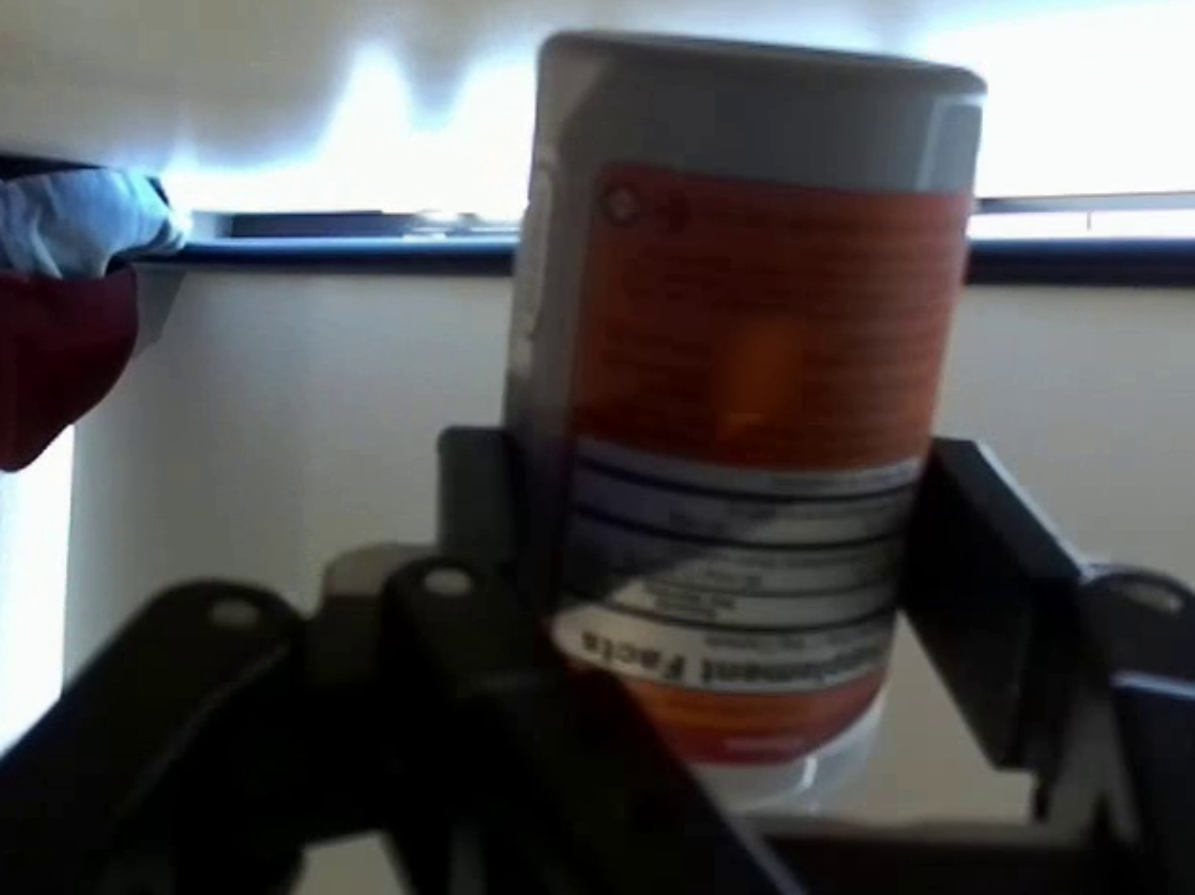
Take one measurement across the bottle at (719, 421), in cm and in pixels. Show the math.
True size ≈ 4.7 cm
Edges: (506, 396), (930, 447)
Apparent size = sqrt((930 - 506)^2 + (447 - 396)^2) = 427 px
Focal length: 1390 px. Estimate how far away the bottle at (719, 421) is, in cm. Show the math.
Depth = focal length * true size / apparent size = 1390 * 4.7 / 427 = 15.3 cm
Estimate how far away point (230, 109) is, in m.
0.53
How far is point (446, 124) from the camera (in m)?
0.51
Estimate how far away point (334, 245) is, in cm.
75.1
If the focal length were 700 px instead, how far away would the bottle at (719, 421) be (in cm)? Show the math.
Depth = focal length * true size / apparent size = 700 * 4.7 / 427 = 7.7 cm
